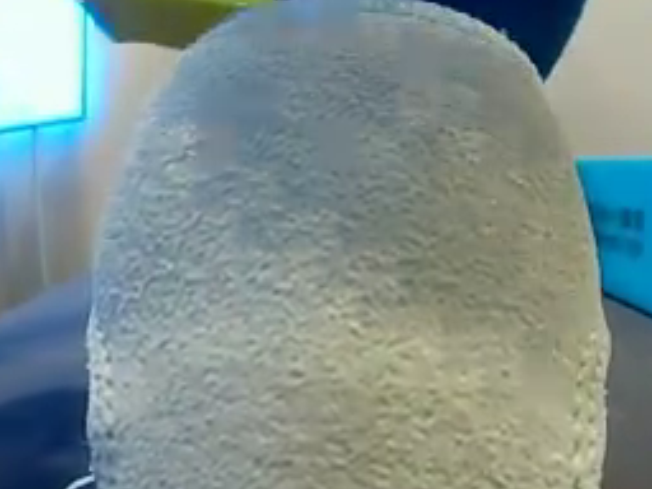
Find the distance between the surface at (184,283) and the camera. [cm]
6.4 cm
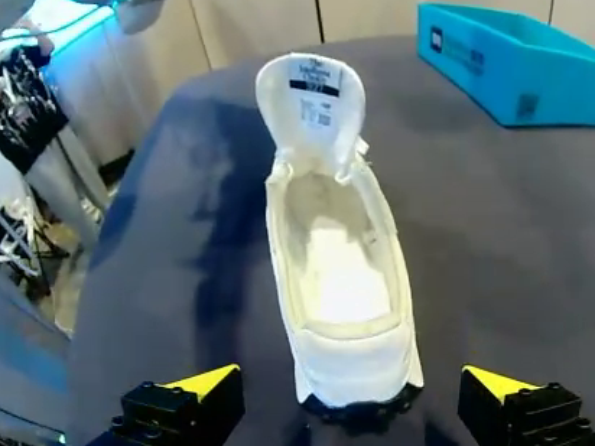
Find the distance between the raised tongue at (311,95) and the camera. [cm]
19.4 cm
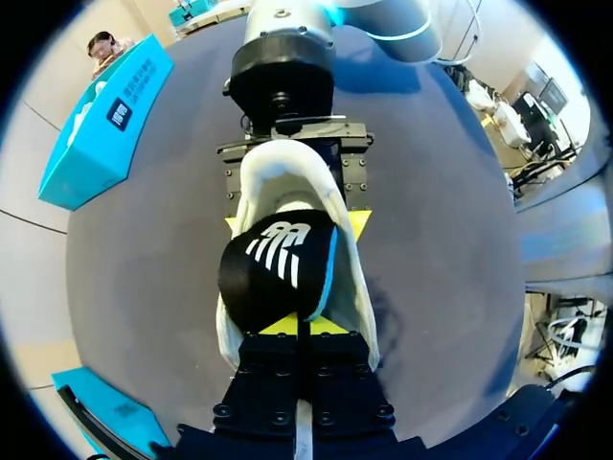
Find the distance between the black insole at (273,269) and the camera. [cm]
9.9 cm
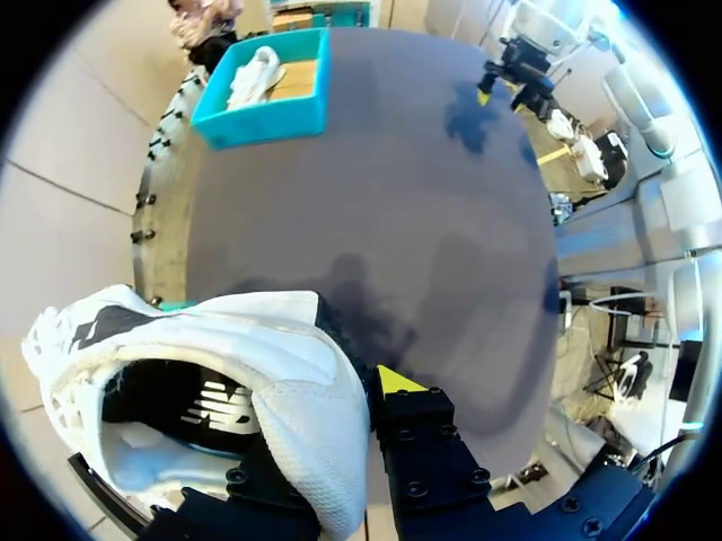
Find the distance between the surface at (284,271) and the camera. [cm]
47.6 cm
